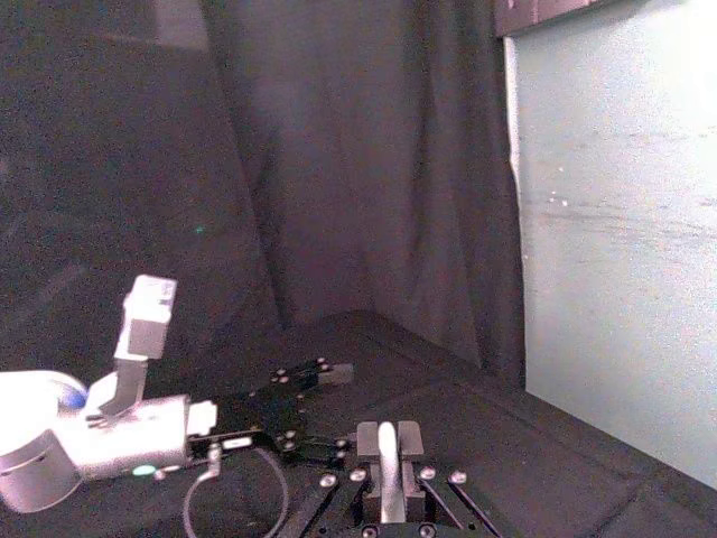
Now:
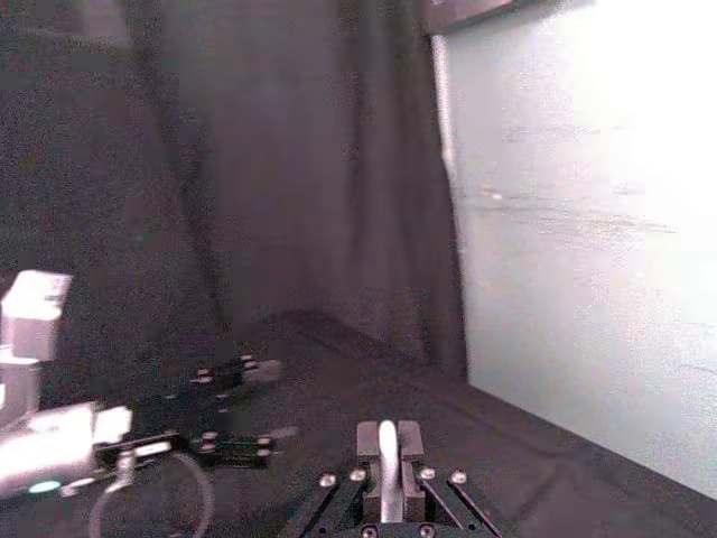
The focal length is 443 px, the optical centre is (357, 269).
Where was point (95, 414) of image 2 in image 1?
[188, 406]
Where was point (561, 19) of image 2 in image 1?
[647, 20]
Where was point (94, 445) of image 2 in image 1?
[188, 436]
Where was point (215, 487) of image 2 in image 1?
[285, 480]
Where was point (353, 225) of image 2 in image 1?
[414, 228]
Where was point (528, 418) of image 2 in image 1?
[598, 436]
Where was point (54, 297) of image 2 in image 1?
[166, 301]
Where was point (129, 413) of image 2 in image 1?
[215, 407]
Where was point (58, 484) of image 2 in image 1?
[154, 469]
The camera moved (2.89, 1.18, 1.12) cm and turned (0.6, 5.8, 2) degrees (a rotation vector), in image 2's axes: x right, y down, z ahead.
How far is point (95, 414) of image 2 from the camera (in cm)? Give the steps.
Same point in image 1: (188, 406)
Lens distortion: small
With the camera's turn undone = (188, 406) rotated by (-0.6, -5.8, -2) degrees = (139, 424)
Shift in x = 139 - 95 = 44 px
Pixels from centre = 139 - 357 = -218 px
Depth = (focal length × move right - pixels from centre × move ahead) / shift = (443 × 2.89 - (-218) × 1.12) / 44 = (1280.27 - (-244.16)) / 44 = 1524.43 / 44 = 34.6 cm
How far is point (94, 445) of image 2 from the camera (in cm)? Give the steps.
Same point in image 1: (188, 436)
Lens distortion: small
With the camera's turn undone = (188, 436) rotated by (-0.6, -5.8, -2) degrees = (140, 456)
Shift in x = 140 - 94 = 46 px
Pixels from centre = 140 - 357 = -217 px
Depth = (focal length × move right - pixels from centre × move ahead) / shift = (443 × 2.89 - (-217) × 1.12) / 46 = (1280.27 - (-243.04)) / 46 = 1523.31 / 46 = 33.1 cm
